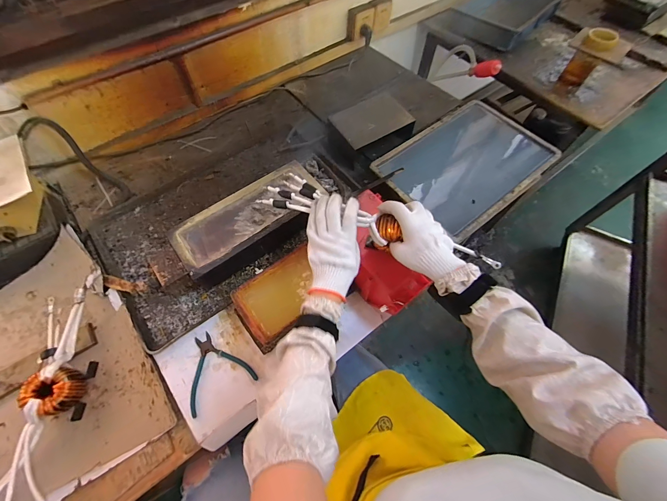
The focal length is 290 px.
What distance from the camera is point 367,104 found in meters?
0.816

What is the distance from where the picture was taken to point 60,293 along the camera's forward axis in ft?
2.167

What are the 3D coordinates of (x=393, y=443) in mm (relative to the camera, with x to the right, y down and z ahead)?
(108, 349, 516)

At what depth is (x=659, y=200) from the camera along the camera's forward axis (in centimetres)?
119.5

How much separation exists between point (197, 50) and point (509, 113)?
2463mm

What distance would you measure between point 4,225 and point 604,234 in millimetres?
2407

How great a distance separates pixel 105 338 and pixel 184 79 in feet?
2.363

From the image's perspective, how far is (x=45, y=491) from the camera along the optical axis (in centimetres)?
48.9

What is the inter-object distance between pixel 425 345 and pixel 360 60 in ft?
4.094

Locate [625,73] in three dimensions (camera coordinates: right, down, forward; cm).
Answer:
(112.3, -68.0, 109.8)

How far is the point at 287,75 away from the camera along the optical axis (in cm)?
99.6

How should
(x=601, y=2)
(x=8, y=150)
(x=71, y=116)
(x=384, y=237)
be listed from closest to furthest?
(x=384, y=237)
(x=8, y=150)
(x=71, y=116)
(x=601, y=2)

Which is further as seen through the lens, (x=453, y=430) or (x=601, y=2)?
(x=601, y=2)

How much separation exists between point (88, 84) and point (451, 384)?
1.679m

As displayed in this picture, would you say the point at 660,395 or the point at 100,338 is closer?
the point at 100,338

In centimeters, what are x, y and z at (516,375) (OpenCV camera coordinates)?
(23.5, 16.0, 36.7)

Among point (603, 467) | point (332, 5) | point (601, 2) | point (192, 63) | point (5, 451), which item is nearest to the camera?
point (603, 467)

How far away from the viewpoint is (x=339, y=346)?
1.913ft

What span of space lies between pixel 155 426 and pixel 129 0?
36.47 inches

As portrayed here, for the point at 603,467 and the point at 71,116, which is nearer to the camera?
the point at 603,467

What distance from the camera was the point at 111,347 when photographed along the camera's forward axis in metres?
0.607

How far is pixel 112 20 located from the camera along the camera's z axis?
66.6 centimetres

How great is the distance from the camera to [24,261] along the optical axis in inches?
26.30
